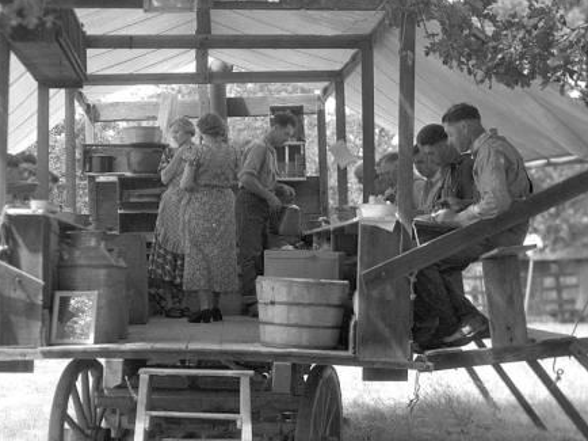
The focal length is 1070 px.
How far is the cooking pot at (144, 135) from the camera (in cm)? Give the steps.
Edges: (120, 135), (162, 134)
Real size ≈ 36.9 cm
Size in the image = sqrt((162 - 120)^2 + (135 - 134)^2) = 42 px
Depth = focal length * real size / size in the image = 1070 * 36.9 / 42 = 940.1 cm
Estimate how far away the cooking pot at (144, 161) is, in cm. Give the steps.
Edges: (126, 156), (162, 156)
Real size ≈ 31.5 cm
Size in the image = 162 - 126 = 36 px
Depth = focal length * real size / size in the image = 1070 * 31.5 / 36 = 936.2 cm
